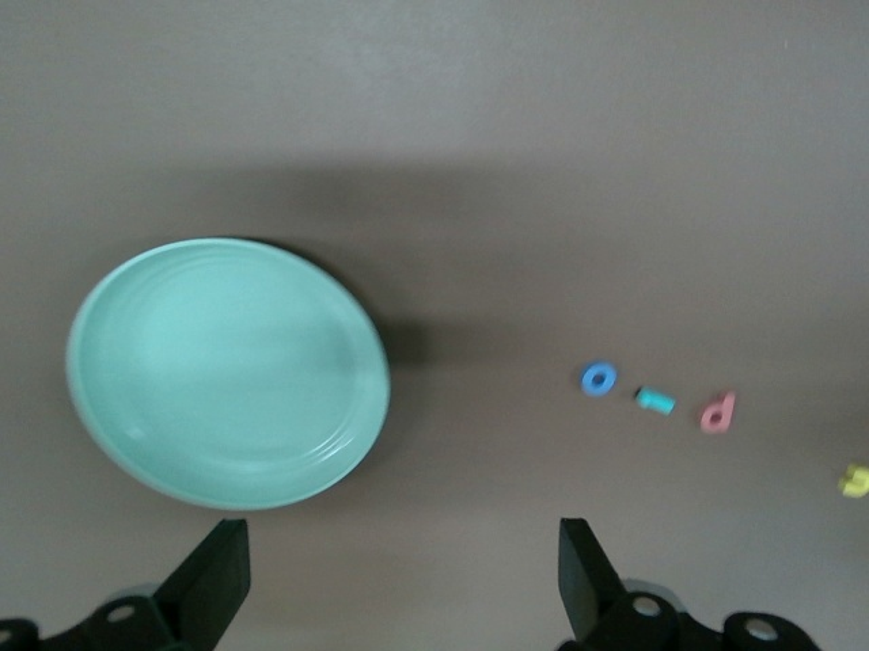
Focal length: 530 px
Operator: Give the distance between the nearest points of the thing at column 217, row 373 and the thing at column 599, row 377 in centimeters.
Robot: 14.1 cm
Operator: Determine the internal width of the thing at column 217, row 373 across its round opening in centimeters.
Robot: 19.2 cm
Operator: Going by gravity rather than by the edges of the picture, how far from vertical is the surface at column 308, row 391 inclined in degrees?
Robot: 88 deg
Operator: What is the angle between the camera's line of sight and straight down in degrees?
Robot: 22 deg
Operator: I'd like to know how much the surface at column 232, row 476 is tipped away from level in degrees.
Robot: 34 deg
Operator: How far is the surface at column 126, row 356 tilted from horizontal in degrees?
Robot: 21 deg
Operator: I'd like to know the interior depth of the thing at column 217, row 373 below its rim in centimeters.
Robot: 2.3 cm
